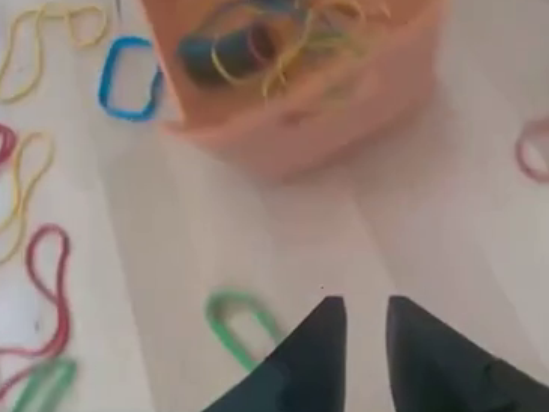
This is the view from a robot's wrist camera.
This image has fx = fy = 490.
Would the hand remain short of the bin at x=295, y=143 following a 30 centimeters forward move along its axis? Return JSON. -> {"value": false}
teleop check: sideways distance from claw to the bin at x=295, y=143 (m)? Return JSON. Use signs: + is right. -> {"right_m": -0.023}
